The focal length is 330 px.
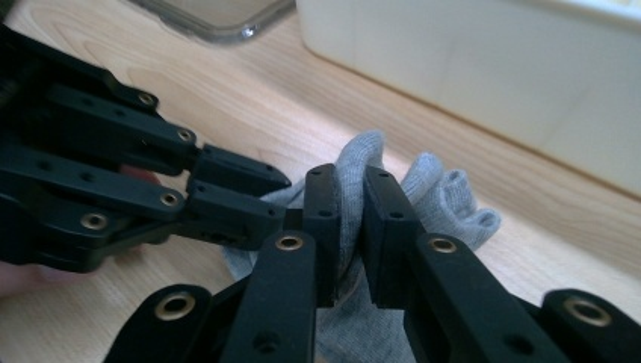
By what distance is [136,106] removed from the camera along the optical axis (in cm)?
12.1

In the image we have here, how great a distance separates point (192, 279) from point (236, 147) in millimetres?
76

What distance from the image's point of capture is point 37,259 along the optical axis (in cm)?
8.9

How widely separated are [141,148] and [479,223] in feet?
0.44

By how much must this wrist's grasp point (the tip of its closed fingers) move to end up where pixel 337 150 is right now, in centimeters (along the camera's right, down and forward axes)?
(0.1, -2.6, 6.8)

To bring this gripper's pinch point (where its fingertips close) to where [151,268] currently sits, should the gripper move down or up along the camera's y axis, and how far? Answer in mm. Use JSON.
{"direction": "down", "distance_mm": 31}

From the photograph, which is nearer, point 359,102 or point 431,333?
point 431,333

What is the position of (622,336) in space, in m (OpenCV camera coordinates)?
(0.047, 0.024, 0.051)

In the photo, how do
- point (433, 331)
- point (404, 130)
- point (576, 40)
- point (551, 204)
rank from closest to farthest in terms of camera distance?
point (433, 331)
point (576, 40)
point (551, 204)
point (404, 130)

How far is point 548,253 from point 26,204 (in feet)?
0.61

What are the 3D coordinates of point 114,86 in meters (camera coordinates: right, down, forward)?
(-0.073, -0.034, 0.117)

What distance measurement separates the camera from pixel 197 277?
145 millimetres

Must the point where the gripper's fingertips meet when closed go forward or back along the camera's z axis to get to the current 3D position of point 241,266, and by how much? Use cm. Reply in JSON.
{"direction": "forward", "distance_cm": 2.2}

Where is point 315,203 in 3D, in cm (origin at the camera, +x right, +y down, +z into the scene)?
(-0.1, 0.5, 8.1)

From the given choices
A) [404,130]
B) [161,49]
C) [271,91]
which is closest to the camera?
[404,130]

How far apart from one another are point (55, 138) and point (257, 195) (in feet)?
0.23

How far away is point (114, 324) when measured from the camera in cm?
13.5

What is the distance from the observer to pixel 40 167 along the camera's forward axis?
0.09 metres

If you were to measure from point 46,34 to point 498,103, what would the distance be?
33.2cm

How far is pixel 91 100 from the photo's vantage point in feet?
0.34

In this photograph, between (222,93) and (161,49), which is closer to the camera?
(222,93)

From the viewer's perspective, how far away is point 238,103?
0.21m

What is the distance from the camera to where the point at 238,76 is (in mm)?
220

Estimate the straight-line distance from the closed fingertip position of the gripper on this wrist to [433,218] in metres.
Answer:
0.03

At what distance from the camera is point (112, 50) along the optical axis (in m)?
0.24

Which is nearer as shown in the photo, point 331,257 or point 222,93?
point 331,257

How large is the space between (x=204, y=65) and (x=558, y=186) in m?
0.23
